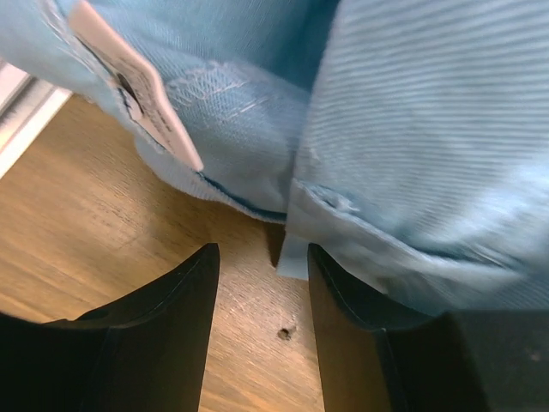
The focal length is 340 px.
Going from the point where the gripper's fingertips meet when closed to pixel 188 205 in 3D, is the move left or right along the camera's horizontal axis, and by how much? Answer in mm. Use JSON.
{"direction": "left", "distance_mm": 34}

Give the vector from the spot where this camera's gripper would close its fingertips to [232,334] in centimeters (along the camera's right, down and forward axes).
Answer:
(-1.7, 4.5, 2.3)

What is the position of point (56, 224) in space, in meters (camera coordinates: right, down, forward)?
(-0.093, 0.006, 0.140)

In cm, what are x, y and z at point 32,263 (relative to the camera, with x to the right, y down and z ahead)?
(-10.4, 2.2, 14.0)

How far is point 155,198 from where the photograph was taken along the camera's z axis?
0.491ft

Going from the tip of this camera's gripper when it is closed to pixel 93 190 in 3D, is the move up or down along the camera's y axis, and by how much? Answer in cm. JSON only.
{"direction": "up", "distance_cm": 2.7}

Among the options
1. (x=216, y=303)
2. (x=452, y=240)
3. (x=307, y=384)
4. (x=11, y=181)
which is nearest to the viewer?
(x=452, y=240)

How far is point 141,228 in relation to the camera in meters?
0.150

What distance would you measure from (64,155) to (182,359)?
97mm

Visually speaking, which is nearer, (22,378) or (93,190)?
(22,378)

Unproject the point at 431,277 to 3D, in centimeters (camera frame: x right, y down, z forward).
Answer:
(3.7, 1.6, 8.1)

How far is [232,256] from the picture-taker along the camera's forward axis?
0.540 ft

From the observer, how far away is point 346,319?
71mm

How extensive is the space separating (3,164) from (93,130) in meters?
0.037

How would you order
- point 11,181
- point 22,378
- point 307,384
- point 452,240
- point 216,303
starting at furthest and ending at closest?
point 307,384 > point 216,303 > point 11,181 > point 452,240 > point 22,378

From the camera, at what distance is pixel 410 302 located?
0.099 m

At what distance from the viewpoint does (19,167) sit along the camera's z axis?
132 mm

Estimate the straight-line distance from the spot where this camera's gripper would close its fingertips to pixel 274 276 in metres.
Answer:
0.028

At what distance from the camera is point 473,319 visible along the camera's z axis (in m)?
0.033

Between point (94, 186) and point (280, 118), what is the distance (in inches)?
4.03

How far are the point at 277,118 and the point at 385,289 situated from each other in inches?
2.69

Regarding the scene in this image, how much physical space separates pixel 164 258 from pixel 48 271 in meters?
0.048

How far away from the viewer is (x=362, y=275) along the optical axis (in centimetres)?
12.0

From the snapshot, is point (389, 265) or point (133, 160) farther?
point (133, 160)

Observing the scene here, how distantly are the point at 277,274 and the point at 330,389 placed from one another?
3.30 inches

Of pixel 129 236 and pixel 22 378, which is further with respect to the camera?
pixel 129 236

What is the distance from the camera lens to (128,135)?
0.458 ft
